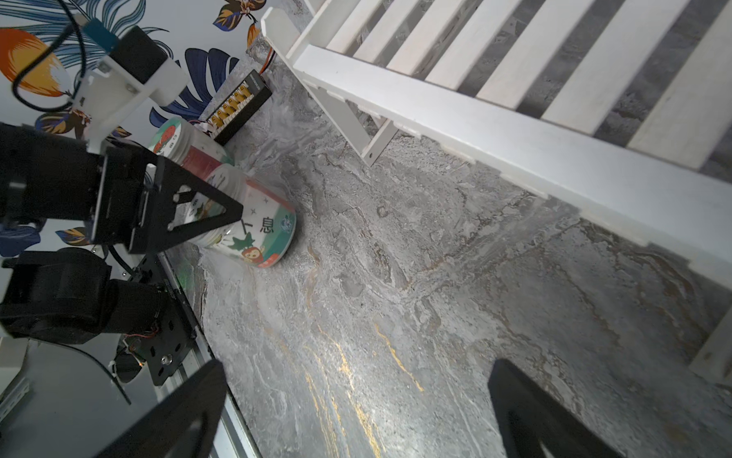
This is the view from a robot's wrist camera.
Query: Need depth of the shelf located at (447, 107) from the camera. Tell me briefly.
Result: The depth is 126 millimeters.
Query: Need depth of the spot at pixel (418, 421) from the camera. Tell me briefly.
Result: The depth is 221 millimeters.
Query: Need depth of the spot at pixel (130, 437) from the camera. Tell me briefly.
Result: The depth is 63 millimeters.
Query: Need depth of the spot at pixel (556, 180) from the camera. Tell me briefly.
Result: The depth is 98 millimeters.
